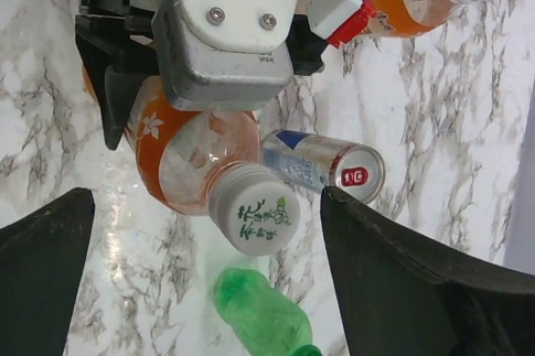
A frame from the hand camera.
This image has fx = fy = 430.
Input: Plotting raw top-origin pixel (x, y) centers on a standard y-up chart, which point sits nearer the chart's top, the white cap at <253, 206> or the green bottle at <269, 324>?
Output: The green bottle.
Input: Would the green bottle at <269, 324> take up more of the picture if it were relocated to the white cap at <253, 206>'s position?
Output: Yes.
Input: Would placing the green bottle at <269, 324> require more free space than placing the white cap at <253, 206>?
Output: Yes.
